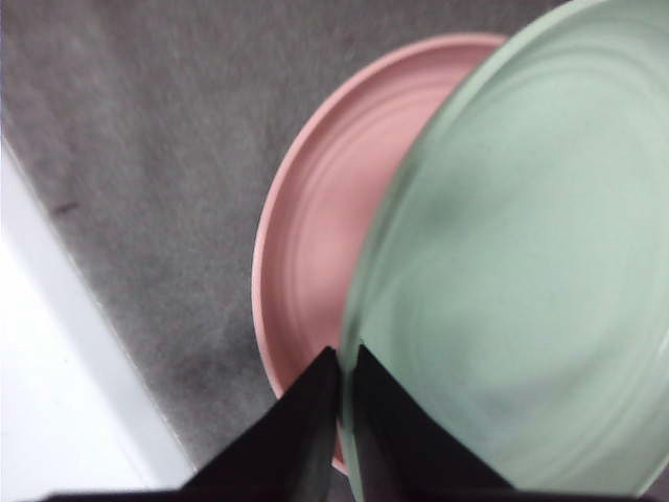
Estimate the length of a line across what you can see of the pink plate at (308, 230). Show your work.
Physical size ≈ 15.5 cm
Edge pixels: (258, 346), (426, 40)
Size in pixels = √((426 − 258)² + (346 − 40)²) = 349 px
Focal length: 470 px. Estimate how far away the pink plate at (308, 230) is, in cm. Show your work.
Depth = focal length × physical size / size in pixels = 470 × 15.5 / 349 = 20.9 cm
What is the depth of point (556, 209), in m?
0.150
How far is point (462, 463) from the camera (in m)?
0.072
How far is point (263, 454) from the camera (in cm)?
7.5
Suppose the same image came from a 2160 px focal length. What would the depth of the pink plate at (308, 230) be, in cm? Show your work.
Depth = focal length × physical size / size in pixels = 2160 × 15.5 / 349 = 95.9 cm
